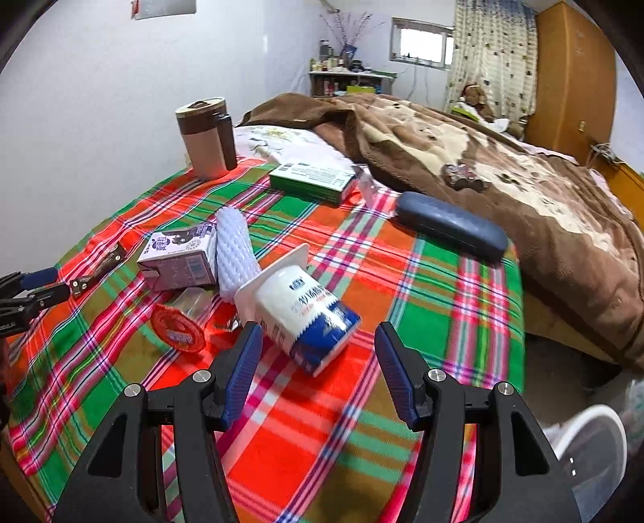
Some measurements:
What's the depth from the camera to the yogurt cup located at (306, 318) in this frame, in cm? Depth: 13.5 centimeters.
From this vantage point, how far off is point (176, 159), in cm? It's 112.7 centimeters away.
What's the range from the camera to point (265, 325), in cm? Close to 14.6 centimeters.
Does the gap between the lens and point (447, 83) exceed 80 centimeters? Yes.
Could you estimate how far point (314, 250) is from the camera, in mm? Approximately 242 millimeters.
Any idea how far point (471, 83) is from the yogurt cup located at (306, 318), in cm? Roughly 261.2 centimeters.
